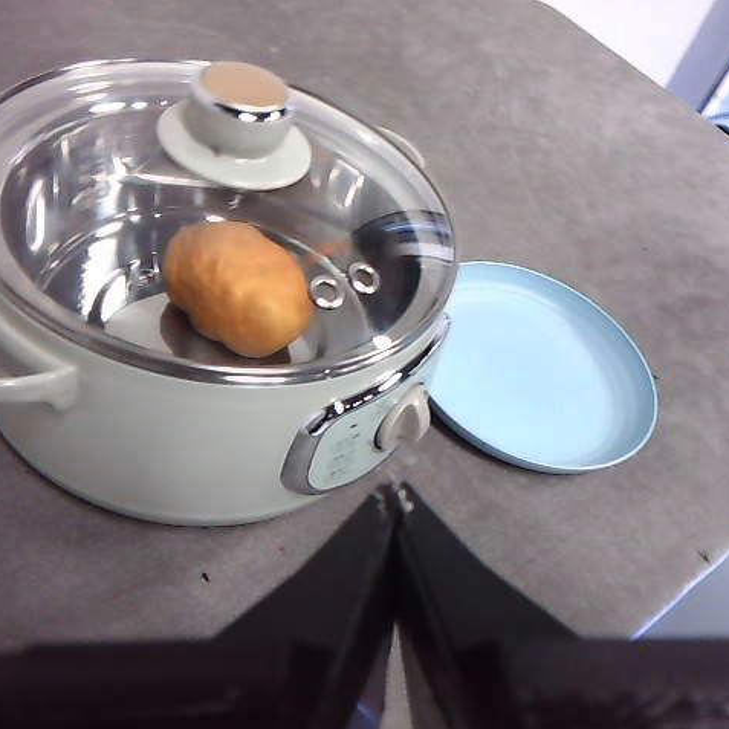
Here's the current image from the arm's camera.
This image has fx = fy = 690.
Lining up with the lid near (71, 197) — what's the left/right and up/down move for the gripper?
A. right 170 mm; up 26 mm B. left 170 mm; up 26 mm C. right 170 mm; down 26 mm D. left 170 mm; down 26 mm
B.

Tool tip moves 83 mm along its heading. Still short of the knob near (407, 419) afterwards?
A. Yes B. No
A.

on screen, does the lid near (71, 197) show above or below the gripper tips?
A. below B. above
B.

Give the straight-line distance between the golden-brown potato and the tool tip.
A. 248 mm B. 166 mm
A.

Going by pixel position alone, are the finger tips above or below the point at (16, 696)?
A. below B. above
B.

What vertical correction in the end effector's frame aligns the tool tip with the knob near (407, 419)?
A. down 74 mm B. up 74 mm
A.

